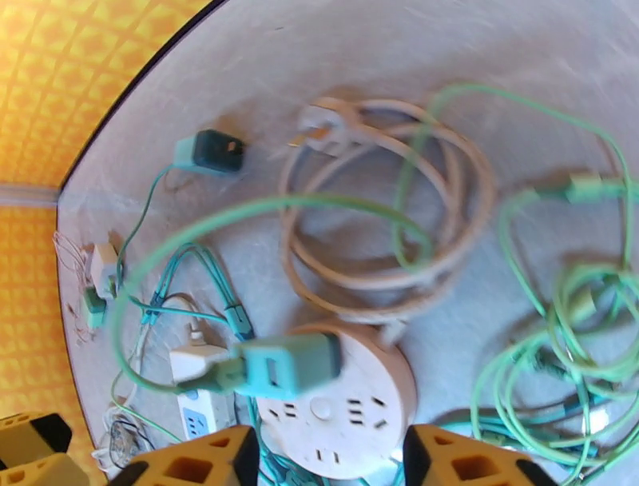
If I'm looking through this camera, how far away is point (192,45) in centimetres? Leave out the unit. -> 29.8
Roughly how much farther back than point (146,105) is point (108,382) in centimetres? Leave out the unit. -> 6.2
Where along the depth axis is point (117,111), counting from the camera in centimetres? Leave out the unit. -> 39.1
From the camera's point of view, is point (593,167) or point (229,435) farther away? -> point (593,167)
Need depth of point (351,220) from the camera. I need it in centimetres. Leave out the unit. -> 20.4
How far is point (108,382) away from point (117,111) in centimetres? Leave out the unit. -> 41.5
